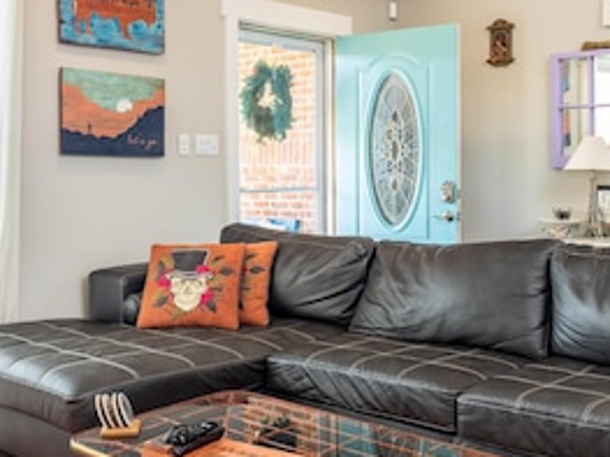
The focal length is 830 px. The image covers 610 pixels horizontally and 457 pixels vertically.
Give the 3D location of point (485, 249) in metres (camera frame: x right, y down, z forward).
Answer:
(0.71, 0.08, 3.23)

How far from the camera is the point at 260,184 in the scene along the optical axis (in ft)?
16.5

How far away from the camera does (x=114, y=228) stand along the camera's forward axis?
4.13 metres

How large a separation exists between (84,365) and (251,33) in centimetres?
260

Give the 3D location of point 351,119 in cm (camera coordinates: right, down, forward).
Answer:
(29, -68, 513)

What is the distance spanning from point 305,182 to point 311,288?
167 cm

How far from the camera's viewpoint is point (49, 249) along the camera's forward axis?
3891 millimetres

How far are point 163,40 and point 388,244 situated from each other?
63.8 inches

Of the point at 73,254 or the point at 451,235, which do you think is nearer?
the point at 73,254

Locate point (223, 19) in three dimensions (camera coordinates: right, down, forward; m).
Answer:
(-0.44, -1.14, 4.55)

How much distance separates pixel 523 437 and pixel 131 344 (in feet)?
4.93

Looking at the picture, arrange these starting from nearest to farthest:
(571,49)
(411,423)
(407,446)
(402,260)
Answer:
(407,446) < (411,423) < (402,260) < (571,49)

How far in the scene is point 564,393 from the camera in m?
2.39

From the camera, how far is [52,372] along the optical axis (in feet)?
9.21

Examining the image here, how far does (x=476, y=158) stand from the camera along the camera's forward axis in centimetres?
528

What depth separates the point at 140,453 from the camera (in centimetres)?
210

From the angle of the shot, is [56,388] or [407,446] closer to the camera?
[407,446]

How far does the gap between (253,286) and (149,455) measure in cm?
170

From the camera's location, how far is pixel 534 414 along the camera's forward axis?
7.65 feet

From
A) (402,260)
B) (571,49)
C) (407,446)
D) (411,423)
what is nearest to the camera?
(407,446)

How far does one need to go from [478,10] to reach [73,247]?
9.53 feet

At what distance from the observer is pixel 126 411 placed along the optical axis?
2314 mm

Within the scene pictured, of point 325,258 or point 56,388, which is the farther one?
point 325,258
